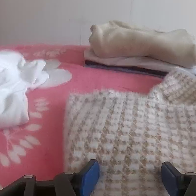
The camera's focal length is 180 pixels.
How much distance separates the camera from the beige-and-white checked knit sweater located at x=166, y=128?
18.4 cm.
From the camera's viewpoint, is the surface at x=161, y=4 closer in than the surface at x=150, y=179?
No.
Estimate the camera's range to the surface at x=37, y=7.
130.6 cm.
